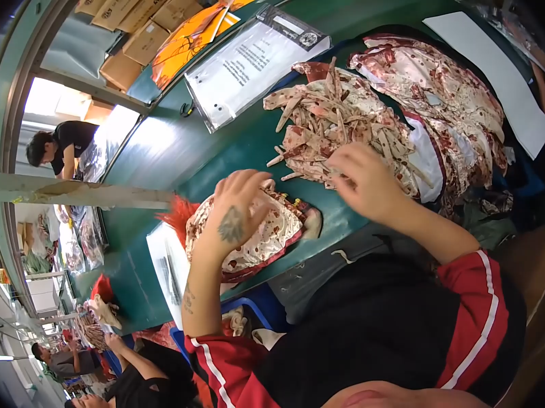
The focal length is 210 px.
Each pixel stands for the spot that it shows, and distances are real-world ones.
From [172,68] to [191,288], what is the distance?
80.2 centimetres

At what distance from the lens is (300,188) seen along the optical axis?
457mm

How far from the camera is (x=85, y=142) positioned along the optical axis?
3.006 feet

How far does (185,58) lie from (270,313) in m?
0.96

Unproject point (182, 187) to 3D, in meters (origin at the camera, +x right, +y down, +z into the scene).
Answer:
(-0.264, -0.049, 0.575)

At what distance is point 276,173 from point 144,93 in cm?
73.2

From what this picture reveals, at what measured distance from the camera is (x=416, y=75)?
306mm

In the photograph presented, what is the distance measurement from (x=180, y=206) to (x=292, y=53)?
487mm

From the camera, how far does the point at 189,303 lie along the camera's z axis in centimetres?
31.9

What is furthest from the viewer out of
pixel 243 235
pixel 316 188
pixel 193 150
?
pixel 193 150

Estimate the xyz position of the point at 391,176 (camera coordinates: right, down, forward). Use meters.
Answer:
(0.172, -0.041, 0.269)

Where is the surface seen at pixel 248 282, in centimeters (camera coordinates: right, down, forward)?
(-5.9, 19.5, 49.3)

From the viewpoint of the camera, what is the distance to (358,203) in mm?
285

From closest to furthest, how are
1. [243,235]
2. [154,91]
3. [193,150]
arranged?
[243,235] < [193,150] < [154,91]

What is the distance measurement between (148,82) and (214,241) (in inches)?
33.50

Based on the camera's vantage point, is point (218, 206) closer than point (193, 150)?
Yes

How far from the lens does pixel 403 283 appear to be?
34.1cm

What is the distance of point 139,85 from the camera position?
73.2cm

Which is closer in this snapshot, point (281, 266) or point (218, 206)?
point (218, 206)

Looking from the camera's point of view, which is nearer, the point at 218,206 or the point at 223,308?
the point at 218,206

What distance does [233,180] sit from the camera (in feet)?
1.08

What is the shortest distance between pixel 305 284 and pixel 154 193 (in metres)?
0.46

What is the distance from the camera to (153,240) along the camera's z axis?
0.59 metres
